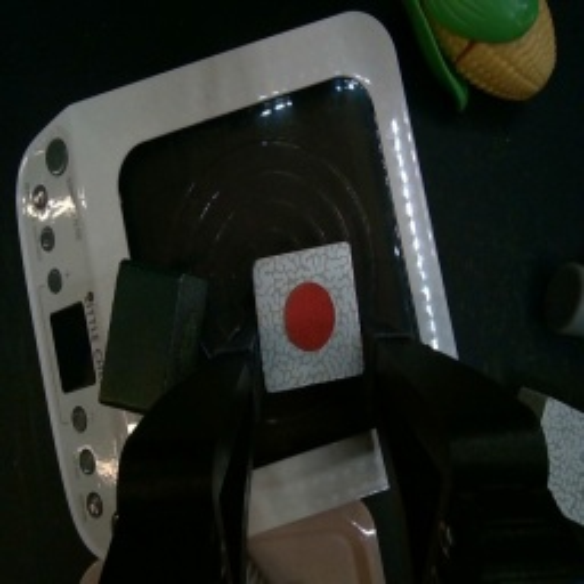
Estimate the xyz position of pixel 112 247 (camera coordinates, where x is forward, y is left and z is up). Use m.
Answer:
(0.153, 0.078, 0.014)

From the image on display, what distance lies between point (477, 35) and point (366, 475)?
15.5 centimetres

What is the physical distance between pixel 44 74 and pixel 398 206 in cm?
18.9

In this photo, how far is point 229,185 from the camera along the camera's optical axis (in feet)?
0.52

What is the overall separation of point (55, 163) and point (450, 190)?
19.0cm

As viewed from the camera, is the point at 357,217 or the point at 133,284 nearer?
the point at 133,284

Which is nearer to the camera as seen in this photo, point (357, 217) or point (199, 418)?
point (199, 418)

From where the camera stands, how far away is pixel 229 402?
0.09 meters

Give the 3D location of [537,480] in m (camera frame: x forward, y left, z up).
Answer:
(0.071, -0.049, -0.029)

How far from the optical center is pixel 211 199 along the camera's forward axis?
15.8 centimetres

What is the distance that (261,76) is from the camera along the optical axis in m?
0.16

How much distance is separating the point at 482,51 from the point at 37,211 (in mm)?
210

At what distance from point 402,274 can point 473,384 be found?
0.244 feet

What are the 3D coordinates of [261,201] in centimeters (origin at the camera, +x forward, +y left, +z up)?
(15.9, 1.5, 2.9)

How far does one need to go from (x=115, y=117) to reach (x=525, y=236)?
206mm

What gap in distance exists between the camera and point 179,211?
158 millimetres

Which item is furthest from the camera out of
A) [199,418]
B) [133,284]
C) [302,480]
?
[302,480]

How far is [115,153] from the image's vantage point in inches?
6.07

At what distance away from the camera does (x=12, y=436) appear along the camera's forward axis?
0.577ft

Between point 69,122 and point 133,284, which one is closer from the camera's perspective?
point 133,284

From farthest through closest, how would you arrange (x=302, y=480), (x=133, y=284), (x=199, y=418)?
(x=302, y=480), (x=133, y=284), (x=199, y=418)

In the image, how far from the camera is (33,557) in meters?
0.17

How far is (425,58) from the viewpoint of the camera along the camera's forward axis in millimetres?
178
